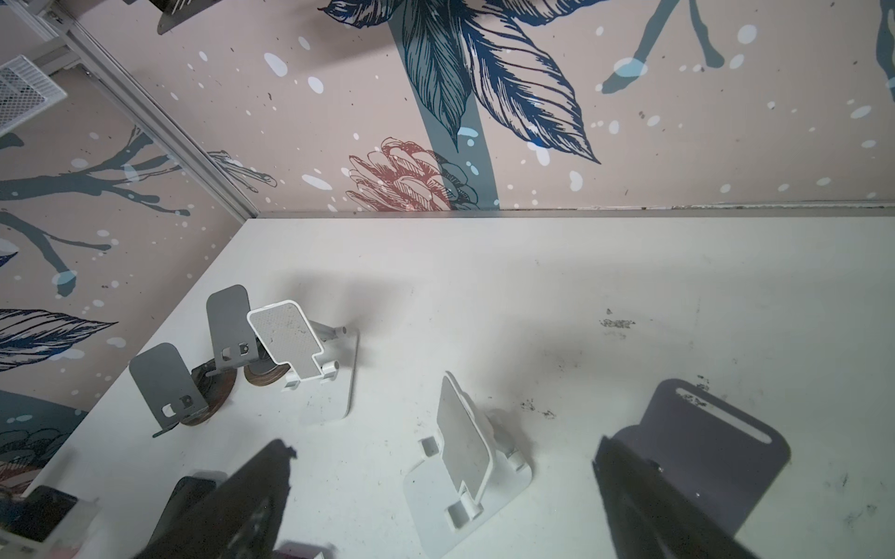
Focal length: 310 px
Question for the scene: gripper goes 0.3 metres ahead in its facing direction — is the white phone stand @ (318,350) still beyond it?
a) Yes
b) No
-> b)
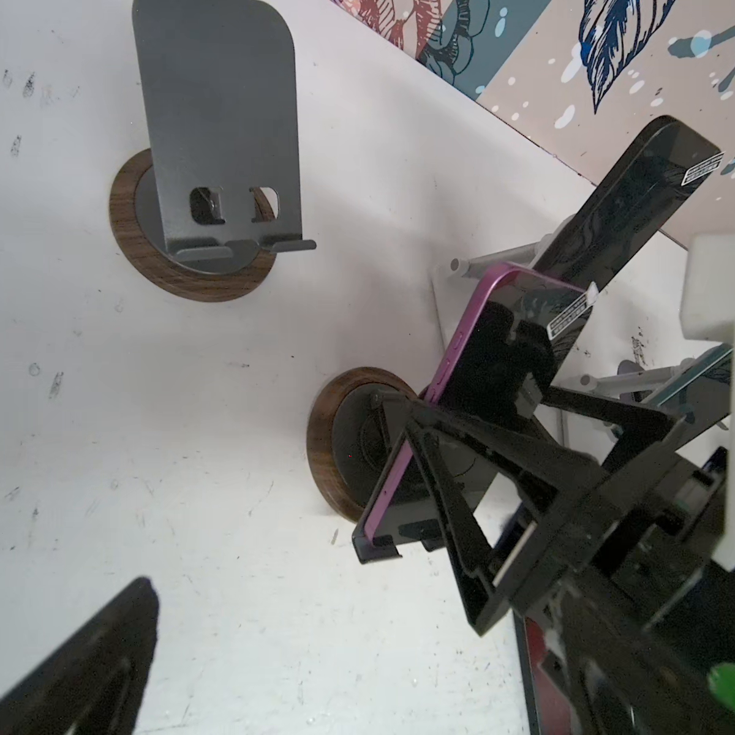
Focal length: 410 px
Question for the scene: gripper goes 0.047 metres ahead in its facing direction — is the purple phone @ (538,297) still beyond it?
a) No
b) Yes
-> b)
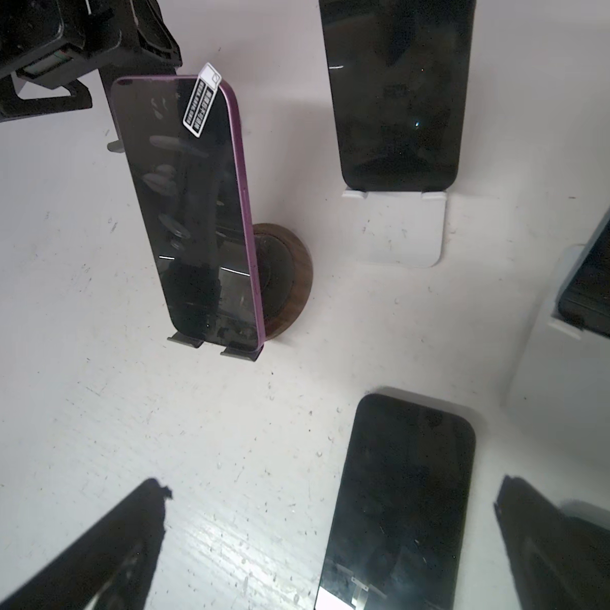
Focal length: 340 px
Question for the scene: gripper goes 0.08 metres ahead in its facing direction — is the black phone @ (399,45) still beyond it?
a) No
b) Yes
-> b)
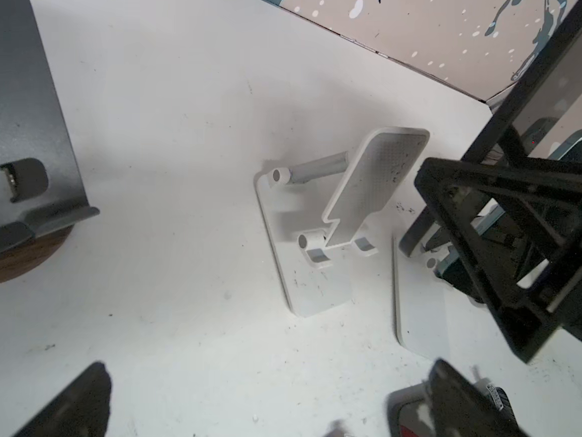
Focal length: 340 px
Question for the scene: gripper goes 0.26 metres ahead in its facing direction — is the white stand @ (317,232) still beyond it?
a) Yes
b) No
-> b)
